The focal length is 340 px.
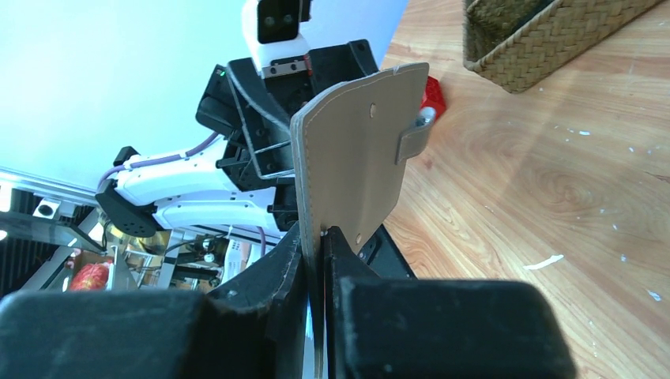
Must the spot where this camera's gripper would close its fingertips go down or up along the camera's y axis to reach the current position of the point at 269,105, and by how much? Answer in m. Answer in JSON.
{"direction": "up", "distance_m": 0.082}

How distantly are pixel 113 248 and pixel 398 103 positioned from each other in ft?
2.584

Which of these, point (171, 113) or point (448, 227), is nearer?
point (448, 227)

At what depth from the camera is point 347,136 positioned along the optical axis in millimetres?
144

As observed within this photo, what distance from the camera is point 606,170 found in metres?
0.240

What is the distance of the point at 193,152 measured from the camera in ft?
1.519

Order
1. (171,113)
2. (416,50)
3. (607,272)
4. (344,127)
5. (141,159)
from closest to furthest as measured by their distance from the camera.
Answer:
(344,127) < (607,272) < (141,159) < (416,50) < (171,113)

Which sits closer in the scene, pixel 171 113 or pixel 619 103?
pixel 619 103

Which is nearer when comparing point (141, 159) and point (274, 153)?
point (274, 153)

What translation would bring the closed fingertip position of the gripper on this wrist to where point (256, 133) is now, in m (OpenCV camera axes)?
(-0.057, -0.064, 0.135)

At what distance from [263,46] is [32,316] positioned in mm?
313

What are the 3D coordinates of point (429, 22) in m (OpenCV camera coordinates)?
(0.166, -0.279, 0.570)

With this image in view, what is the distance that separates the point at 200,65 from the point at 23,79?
0.342 m

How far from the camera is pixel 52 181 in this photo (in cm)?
75.5

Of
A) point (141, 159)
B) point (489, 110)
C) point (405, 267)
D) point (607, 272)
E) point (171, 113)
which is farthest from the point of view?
point (171, 113)

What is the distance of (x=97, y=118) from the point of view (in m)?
0.718

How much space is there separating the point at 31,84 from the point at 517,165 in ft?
2.866

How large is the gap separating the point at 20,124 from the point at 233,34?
0.482 m

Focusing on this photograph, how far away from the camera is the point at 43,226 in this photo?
74.8 centimetres

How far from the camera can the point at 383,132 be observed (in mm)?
180

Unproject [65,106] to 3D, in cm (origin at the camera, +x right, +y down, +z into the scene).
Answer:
(-55.5, -16.8, 69.9)

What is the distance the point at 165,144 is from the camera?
76.1cm

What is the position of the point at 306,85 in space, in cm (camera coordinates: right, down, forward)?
(-2.4, -9.8, 32.6)

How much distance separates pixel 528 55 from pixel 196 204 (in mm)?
479

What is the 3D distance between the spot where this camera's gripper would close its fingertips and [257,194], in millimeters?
399

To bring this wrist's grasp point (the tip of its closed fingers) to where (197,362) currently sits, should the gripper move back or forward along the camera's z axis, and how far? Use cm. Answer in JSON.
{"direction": "back", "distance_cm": 11.0}

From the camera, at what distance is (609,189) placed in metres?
0.234
